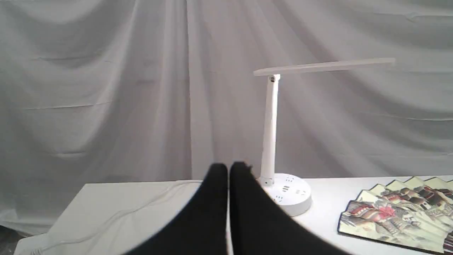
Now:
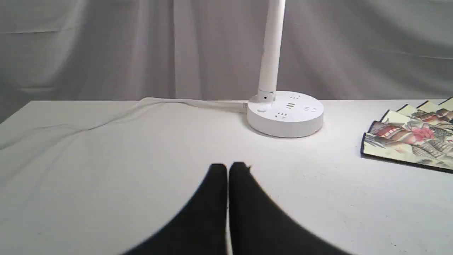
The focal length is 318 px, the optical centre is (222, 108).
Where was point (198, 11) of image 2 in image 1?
[210, 87]
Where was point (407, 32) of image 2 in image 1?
[392, 98]
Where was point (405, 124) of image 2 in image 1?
[374, 203]
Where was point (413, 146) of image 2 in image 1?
[377, 224]
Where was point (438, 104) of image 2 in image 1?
[403, 182]
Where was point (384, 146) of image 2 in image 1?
[355, 224]
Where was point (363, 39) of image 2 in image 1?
[355, 105]
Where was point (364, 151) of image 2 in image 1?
[340, 229]
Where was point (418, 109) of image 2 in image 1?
[386, 188]
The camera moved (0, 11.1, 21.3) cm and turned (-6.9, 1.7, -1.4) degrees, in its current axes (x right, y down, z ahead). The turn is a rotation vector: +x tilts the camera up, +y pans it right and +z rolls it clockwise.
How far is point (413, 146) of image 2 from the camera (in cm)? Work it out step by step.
Same point in image 1: (377, 224)
Lens distortion: small
With the camera's turn undone = (377, 224) rotated by (6.9, -1.7, 1.4) degrees = (358, 184)
Parallax in x = 358 - 413 = -55 px
Pixels from centre = 358 - 222 = 136 px
Depth = (focal length × move right - pixels from centre × move ahead) / parallax = (318 × 0 - 136 × 21.3) / (-55) = (0 - 2896.8) / (-55) = -2896.8 / (-55) = 52.7 cm
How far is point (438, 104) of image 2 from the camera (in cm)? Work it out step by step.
Same point in image 1: (403, 182)
Lens distortion: small
With the camera's turn undone = (403, 182) rotated by (6.9, -1.7, 1.4) degrees = (386, 146)
Parallax in x = 386 - 438 = -52 px
Pixels from centre = 386 - 222 = 164 px
Depth = (focal length × move right - pixels from centre × move ahead) / parallax = (318 × 0 - 164 × 21.3) / (-52) = (0 - 3493.2) / (-52) = -3493.2 / (-52) = 67.2 cm
